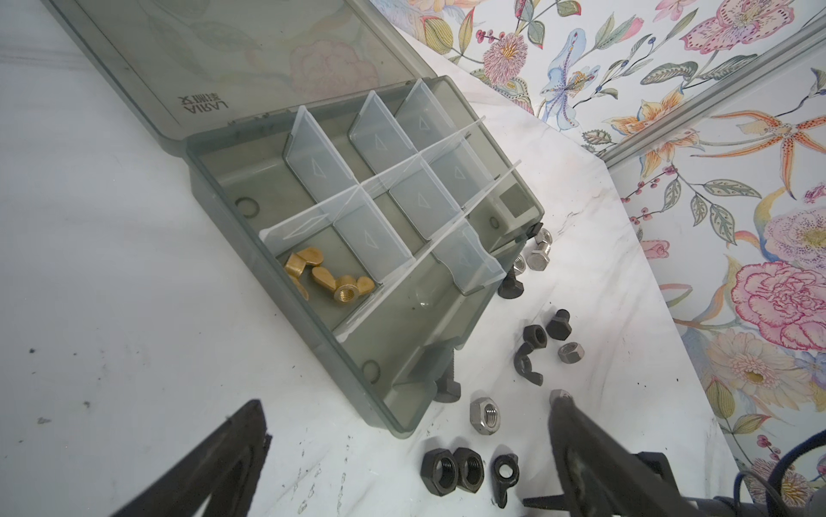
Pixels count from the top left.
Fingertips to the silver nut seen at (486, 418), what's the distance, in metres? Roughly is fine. 0.18
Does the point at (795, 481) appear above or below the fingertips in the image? below
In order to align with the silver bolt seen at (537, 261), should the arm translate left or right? right
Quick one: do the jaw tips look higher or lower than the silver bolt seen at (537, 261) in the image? lower
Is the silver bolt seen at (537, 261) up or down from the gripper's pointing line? down
